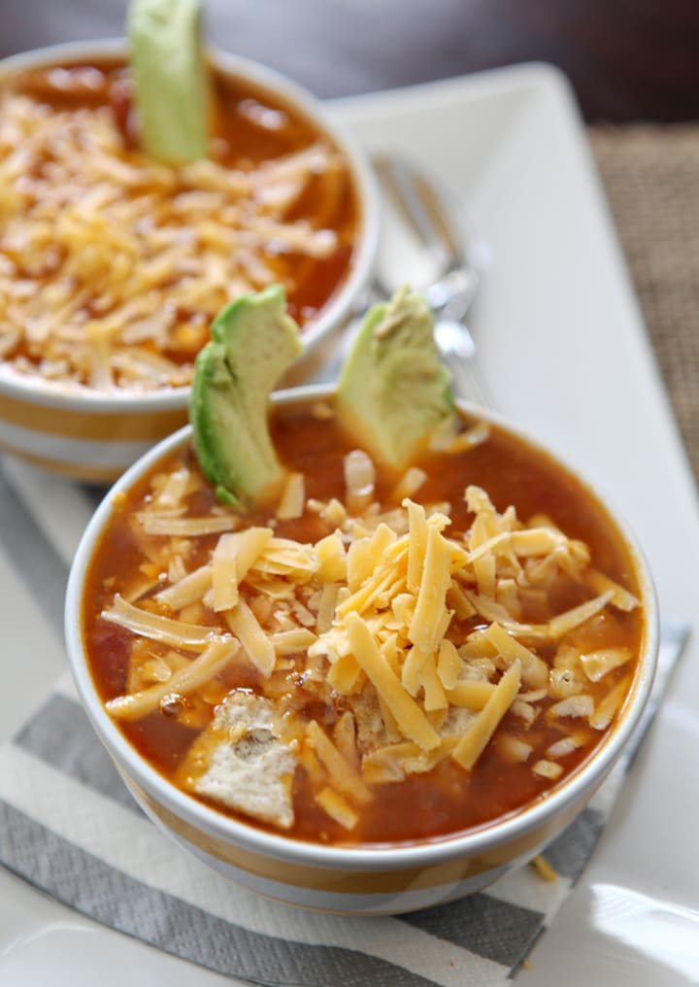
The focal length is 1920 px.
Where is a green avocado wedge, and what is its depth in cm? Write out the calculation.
Location: (243, 394)
Edge pixels: (229, 501), (254, 294)
Size in the image = √((254 − 229)² + (501 − 294)²) = 209 px
Actual size ≈ 4.9 cm
Distance from the camera = focal length × actual size / size in the image = 1920 × 4.9 / 209 = 45.0 cm
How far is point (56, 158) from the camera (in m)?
0.55
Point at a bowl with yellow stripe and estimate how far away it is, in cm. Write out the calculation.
Location: (362, 861)
Edge pixels: (90, 718), (604, 777)
Size in the image = √((604 − 90)² + (777 − 718)²) = 517 px
Actual size ≈ 10.8 cm
Distance from the camera = focal length × actual size / size in the image = 1920 × 10.8 / 517 = 40.1 cm
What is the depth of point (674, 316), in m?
0.62
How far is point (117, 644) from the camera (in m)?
0.42
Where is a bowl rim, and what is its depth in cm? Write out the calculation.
Location: (361, 853)
Edge pixels: (75, 680), (637, 720)
Size in the image = √((637 − 75)² + (720 − 680)²) = 563 px
Actual size ≈ 11.7 cm
Distance from the camera = focal length × actual size / size in the image = 1920 × 11.7 / 563 = 39.9 cm
